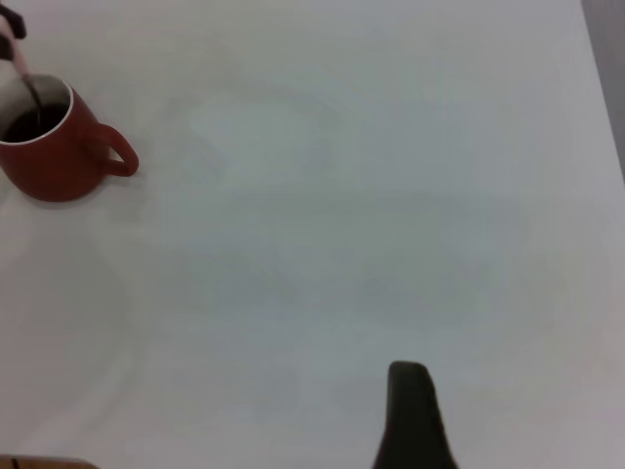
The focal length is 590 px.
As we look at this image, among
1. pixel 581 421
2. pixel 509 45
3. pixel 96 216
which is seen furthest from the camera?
pixel 509 45

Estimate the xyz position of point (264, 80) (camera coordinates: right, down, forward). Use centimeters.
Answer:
(-4.8, -17.6, 66.1)

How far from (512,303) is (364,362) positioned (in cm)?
14.3

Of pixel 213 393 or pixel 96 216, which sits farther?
pixel 96 216

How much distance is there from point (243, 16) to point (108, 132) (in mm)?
263

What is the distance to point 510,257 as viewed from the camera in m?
0.552

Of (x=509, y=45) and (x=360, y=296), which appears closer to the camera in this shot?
(x=360, y=296)

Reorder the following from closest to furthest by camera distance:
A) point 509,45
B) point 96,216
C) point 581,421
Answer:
point 581,421 < point 96,216 < point 509,45

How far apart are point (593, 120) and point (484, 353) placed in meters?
0.295

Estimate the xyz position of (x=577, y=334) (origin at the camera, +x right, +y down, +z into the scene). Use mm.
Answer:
(232, 82, 515)

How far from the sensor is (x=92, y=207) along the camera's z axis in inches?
22.83

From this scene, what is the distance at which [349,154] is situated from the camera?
0.610 metres

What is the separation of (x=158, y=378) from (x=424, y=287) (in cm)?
24.4

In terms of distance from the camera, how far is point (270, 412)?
0.482 metres

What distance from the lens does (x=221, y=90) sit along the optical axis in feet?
2.144

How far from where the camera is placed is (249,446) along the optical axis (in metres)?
0.470

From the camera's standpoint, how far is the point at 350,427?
47.6 centimetres

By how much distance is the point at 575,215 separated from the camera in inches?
22.59

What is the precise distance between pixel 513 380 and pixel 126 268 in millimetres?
352

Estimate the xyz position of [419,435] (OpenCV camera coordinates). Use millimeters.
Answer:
(18, 32, 97)

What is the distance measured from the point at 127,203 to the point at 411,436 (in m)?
0.526

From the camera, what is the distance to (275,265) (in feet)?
1.798
